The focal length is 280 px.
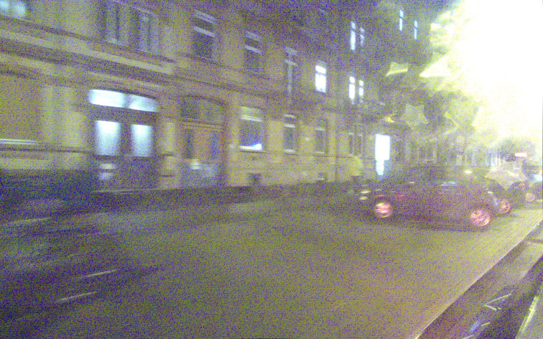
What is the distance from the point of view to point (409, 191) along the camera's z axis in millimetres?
7472

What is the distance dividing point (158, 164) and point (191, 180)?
1668mm

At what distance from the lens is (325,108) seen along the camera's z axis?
17626mm

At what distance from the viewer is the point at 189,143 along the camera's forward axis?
484 inches

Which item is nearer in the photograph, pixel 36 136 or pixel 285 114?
pixel 36 136

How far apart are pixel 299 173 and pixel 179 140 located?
716 centimetres

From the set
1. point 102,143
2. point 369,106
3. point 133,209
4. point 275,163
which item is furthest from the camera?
point 369,106

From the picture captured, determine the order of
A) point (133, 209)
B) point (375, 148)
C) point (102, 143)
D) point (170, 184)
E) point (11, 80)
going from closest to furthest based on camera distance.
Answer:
point (133, 209) → point (11, 80) → point (102, 143) → point (170, 184) → point (375, 148)

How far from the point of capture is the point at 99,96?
537 inches

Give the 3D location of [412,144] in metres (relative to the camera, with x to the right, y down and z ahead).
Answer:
(13.24, -1.92, 25.76)

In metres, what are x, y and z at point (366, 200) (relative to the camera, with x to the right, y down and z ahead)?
(2.78, 0.94, 7.94)

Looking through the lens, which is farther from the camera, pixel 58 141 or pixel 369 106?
pixel 369 106

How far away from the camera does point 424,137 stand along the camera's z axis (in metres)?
27.6

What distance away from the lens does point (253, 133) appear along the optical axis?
786 inches

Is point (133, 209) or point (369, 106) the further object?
point (369, 106)

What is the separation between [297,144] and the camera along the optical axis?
16.4 metres

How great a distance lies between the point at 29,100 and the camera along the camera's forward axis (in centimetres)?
879

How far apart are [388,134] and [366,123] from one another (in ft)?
15.8

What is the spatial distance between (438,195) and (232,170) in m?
8.55

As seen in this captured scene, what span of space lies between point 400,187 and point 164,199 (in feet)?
22.7

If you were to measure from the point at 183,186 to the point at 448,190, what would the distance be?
31.7ft

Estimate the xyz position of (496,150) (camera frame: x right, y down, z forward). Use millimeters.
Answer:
(38336, -2556, 47017)

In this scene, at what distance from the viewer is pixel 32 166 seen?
872cm
